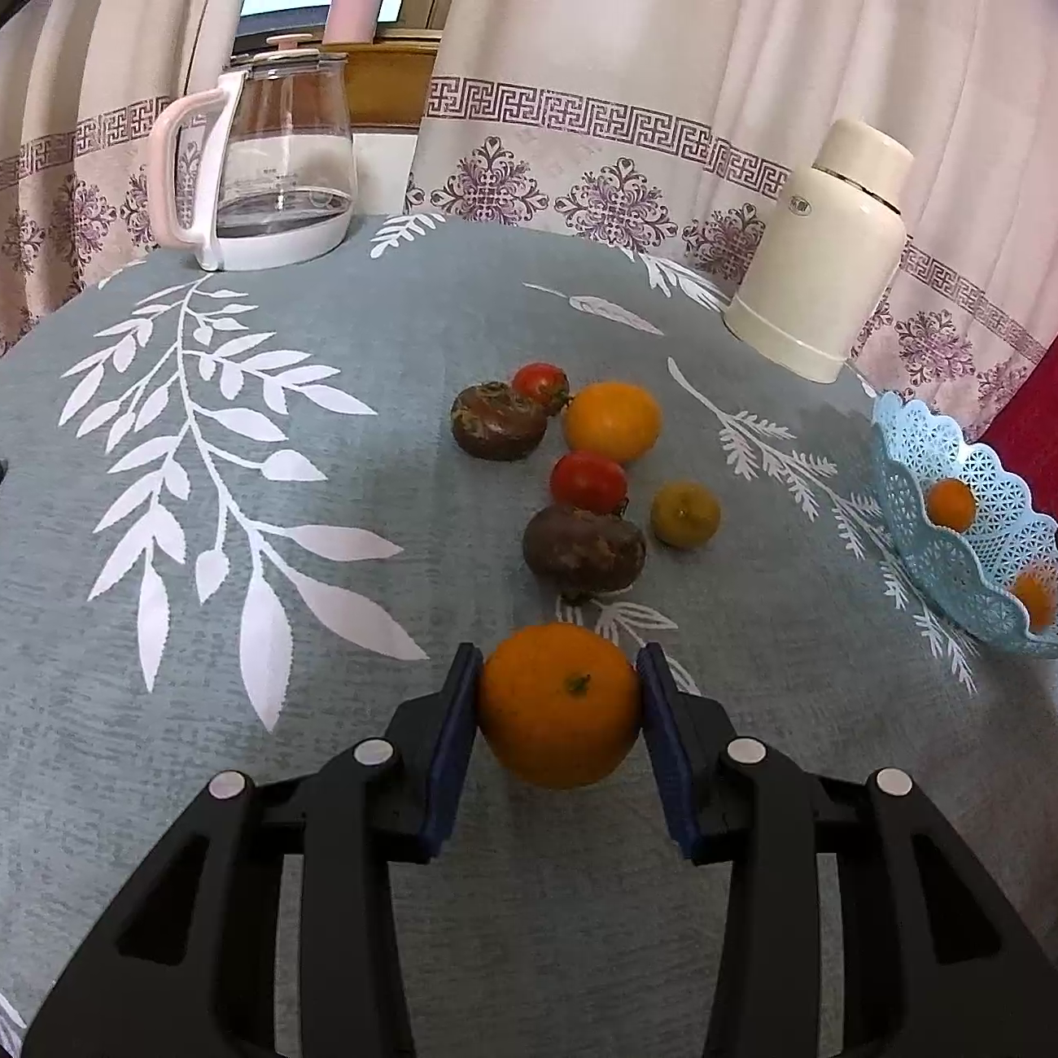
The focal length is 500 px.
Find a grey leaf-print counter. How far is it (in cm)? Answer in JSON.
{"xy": [153, 732], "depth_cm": 9.9}
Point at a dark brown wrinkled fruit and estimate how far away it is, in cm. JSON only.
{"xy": [584, 549], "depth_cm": 15.3}
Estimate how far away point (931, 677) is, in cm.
18.2
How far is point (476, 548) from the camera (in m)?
0.18
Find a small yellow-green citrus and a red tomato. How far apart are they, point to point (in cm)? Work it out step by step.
Small yellow-green citrus: at (684, 514), depth ≈ 19.1 cm
Red tomato: at (589, 481), depth ≈ 18.7 cm
Difference in the image plane ≈ 3.9 cm
Depth difference = 19.1 - 18.7 = 0.4 cm
Straight-line distance = √(difference in the image plane² + depth difference²) = √(3.9² + 0.4²) = 3.9 cm
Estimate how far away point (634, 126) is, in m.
0.43
